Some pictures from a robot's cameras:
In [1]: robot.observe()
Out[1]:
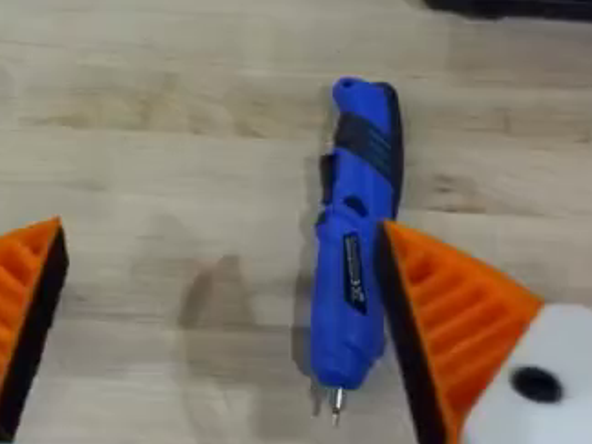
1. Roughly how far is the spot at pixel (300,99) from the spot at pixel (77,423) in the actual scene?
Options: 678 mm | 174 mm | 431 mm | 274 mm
274 mm
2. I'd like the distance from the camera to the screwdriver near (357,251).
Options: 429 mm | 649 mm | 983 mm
429 mm
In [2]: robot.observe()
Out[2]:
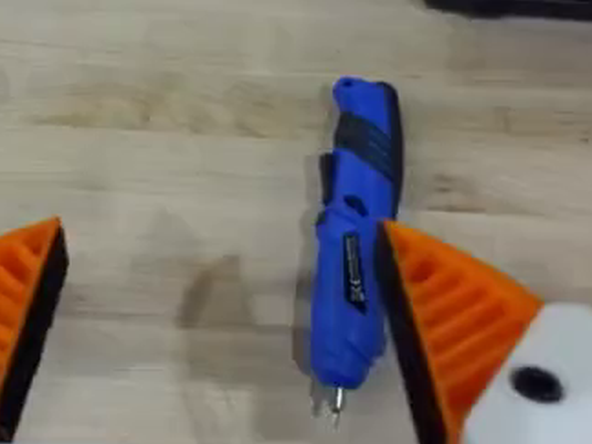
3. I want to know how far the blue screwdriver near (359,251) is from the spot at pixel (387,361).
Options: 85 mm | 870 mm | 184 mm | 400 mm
85 mm
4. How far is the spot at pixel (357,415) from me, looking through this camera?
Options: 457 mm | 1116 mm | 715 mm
457 mm
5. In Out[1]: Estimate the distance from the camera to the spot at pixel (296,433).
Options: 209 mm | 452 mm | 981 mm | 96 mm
452 mm
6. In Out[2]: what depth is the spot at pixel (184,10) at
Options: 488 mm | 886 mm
488 mm
